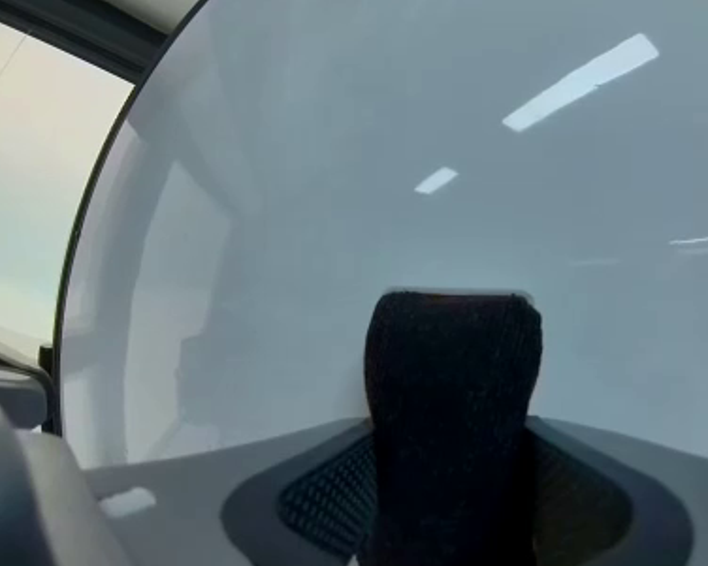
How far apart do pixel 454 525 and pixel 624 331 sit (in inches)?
4.48

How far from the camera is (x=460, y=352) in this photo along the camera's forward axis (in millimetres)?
88

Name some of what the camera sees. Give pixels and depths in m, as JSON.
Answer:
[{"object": "eraser", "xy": [452, 382], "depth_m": 0.088}, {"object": "whiteboard", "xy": [641, 267], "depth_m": 0.091}]

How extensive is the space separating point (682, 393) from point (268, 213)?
0.804 ft

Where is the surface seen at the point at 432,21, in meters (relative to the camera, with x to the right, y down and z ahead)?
(0.039, -0.182, 0.151)

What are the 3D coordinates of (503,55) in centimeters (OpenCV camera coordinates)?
(8.1, -14.5, 13.0)

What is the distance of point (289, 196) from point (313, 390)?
0.102 m

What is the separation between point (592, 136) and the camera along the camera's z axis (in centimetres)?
10.6

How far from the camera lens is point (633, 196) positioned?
9.5 centimetres

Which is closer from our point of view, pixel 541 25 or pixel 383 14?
pixel 541 25

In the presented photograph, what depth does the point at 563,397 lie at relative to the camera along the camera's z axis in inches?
3.91

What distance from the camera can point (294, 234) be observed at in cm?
15.6

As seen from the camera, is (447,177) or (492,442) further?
(447,177)

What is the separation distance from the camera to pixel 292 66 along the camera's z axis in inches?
7.09

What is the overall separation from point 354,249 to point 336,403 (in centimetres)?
7.5

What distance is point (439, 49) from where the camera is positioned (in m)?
0.145

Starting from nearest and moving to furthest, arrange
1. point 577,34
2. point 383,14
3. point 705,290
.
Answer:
point 705,290
point 577,34
point 383,14

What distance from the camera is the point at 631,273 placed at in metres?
0.093
